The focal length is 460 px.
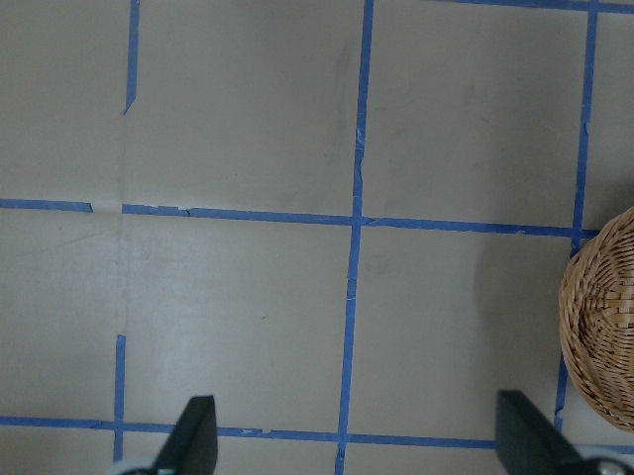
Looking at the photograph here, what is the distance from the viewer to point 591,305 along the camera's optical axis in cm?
48.6

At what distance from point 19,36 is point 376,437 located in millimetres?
575

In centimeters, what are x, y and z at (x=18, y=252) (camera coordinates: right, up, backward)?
(-32.3, -1.6, -49.3)

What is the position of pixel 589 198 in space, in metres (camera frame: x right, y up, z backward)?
(0.290, 0.042, -0.493)

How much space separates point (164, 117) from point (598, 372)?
534mm

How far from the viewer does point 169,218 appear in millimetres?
491

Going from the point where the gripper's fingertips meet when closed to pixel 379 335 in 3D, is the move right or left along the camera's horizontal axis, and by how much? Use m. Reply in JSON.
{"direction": "right", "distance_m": 0.054}

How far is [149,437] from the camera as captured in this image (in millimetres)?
505

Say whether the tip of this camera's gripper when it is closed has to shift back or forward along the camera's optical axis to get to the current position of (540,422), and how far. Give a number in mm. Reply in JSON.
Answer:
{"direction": "back", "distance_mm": 38}

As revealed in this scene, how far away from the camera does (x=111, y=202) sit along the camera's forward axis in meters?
0.490

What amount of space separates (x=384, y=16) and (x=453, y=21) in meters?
0.072

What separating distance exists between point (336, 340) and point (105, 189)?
29.5 cm

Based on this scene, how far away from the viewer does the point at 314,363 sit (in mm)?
501

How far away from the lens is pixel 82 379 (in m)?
0.501

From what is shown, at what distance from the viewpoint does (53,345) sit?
49.9 centimetres

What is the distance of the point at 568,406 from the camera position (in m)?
0.505

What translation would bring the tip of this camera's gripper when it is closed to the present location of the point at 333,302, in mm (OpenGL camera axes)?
(4, -12, -338)

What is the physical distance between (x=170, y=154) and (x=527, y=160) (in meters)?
0.379

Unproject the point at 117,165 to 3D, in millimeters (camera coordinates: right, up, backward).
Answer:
(-214, 76, -488)

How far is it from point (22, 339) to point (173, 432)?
1.560 ft

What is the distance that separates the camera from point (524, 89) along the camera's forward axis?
486 millimetres

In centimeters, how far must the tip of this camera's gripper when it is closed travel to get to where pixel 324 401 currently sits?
36.5
